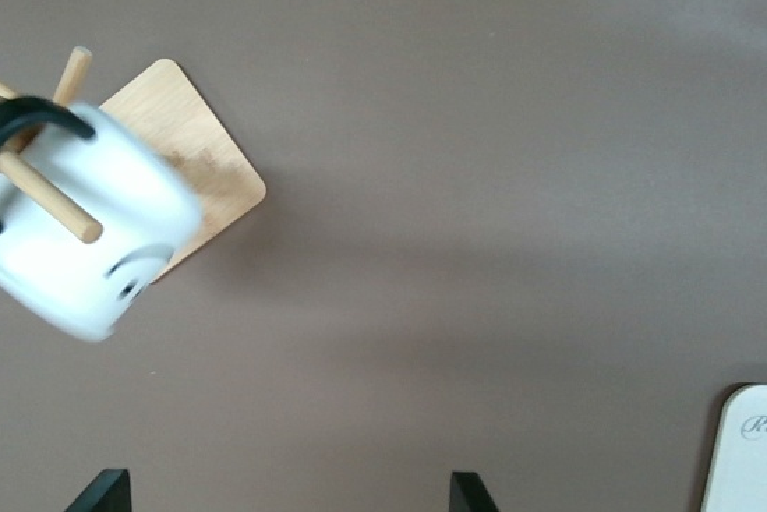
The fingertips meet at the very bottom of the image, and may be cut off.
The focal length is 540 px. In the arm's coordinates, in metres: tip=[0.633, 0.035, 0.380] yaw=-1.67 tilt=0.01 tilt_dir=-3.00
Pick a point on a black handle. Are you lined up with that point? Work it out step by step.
Black handle: pixel (18, 115)
Going straight down, the gripper lands at: (314, 321)
Error right in the picture ≈ -0.108 m
Error up in the picture ≈ 0.131 m
Picture right, in the arm's axes = (cos(yaw), sin(yaw)) = (cos(-1.67), sin(-1.67)) = (-0.099, -0.995)
Picture up, in the arm's axes = (-sin(yaw), cos(yaw)) = (0.995, -0.099)
Move = error right · picture right + error up · picture up = -0.108 · (-0.099, -0.995) + 0.131 · (0.995, -0.099) = (0.141, 0.094) m
Goal = tip + move = (0.633, 0.035) + (0.141, 0.094) = (0.774, 0.129) m
Length of the move = √(0.141² + 0.094²) = 0.169 m
Lined up (within 0.02 m)? 0.169 ≥ 0.02, so no
